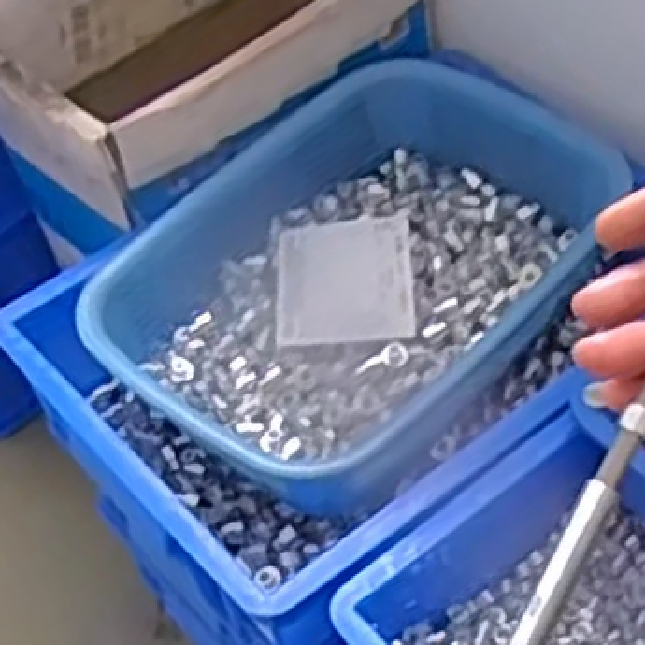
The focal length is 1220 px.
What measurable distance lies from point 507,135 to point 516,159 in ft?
0.062

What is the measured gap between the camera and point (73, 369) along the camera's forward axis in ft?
2.608

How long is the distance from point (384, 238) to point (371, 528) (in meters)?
0.236

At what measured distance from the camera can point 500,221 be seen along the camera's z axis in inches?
34.94

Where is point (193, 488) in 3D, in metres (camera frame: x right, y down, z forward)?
(-0.085, 0.110, 0.806)

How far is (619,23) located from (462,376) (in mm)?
277

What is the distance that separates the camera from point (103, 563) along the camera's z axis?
41.51 inches

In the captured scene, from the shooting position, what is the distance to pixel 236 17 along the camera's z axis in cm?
110.1

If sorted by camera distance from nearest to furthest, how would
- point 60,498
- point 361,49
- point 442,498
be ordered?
point 442,498
point 361,49
point 60,498

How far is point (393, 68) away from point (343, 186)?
0.091 metres

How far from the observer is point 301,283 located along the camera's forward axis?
2.766ft

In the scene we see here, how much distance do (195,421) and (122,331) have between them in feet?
0.384

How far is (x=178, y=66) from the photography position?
1.079 meters

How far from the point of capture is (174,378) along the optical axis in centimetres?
83.0

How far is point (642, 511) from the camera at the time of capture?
0.735 metres

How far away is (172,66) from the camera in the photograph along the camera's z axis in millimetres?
1075

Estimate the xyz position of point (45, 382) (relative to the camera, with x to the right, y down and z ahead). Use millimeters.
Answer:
(-172, 38, 779)

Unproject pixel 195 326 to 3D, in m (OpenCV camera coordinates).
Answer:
(-0.086, 0.004, 0.847)

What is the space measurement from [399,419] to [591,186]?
226mm

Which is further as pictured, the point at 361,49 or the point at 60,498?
the point at 60,498

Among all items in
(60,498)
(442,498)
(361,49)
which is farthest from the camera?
(60,498)
